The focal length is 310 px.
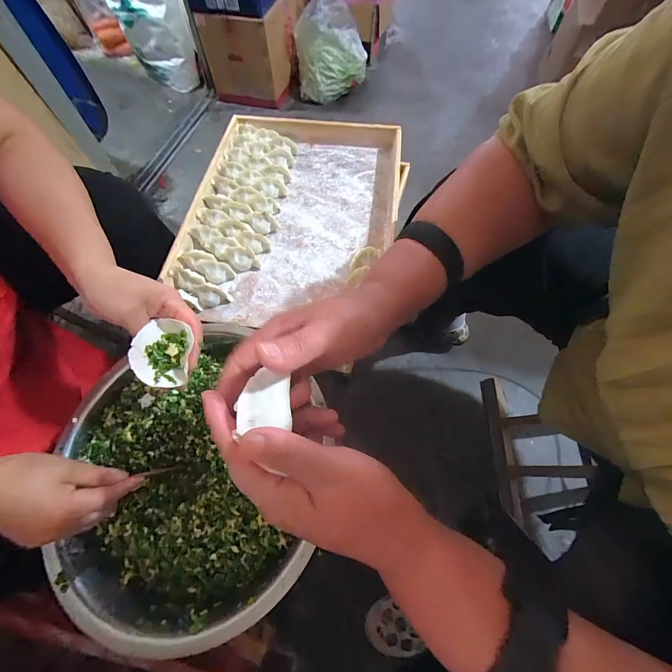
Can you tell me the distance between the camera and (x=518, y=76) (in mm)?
1357

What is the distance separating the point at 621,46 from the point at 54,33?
1.31 m

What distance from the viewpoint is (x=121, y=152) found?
115.1cm

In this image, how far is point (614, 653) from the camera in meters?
0.16

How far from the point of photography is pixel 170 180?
1.13m

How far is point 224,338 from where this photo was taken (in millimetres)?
446

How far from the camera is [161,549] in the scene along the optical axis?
35.5cm

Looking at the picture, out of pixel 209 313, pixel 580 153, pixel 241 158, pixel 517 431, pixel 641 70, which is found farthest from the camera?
pixel 517 431

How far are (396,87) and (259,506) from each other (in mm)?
1925

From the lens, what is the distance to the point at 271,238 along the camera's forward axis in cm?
54.3

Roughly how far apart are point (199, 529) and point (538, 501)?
2.414 ft

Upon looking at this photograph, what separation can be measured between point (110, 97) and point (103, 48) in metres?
0.67

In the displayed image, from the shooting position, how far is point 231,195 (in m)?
0.56

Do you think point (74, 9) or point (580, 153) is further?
point (74, 9)

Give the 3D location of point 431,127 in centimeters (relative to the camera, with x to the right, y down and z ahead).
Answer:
(38.1, -83.6, 123.8)

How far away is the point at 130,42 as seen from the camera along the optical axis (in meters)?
1.28

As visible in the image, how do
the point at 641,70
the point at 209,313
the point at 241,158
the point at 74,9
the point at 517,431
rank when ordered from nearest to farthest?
the point at 641,70 → the point at 209,313 → the point at 241,158 → the point at 517,431 → the point at 74,9

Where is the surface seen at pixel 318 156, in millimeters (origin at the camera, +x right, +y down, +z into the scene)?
(-36, -372, 641)

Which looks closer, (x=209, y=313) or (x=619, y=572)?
(x=619, y=572)

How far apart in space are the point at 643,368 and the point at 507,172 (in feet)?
0.63

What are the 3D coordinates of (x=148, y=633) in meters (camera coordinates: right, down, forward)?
(-0.188, 0.297, 0.309)

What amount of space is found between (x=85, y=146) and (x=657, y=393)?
4.144 ft

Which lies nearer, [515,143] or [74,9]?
[515,143]
